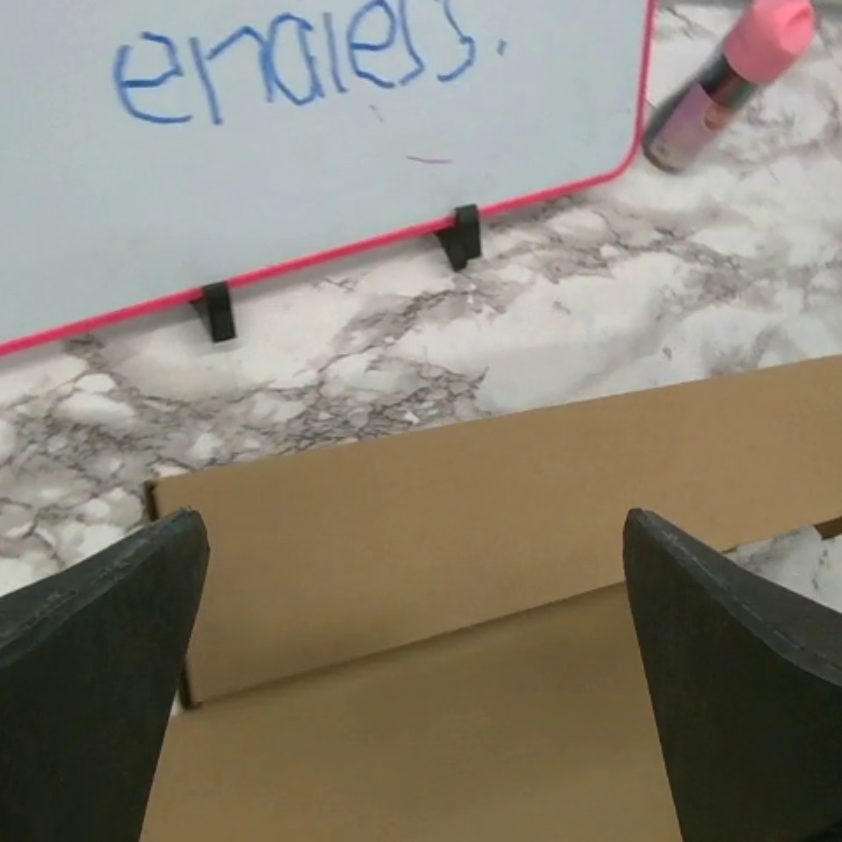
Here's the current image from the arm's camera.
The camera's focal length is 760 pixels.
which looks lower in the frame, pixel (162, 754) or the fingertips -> pixel (162, 754)
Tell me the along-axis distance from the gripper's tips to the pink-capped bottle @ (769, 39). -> 36.8 centimeters
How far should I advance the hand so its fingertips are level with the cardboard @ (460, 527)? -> 3.9 centimeters
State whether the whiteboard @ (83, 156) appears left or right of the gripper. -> left
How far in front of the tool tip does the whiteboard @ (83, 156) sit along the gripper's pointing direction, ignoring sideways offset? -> 21.7 centimeters
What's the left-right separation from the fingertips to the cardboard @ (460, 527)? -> 1.1 centimeters right
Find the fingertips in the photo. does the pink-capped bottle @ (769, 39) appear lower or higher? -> higher
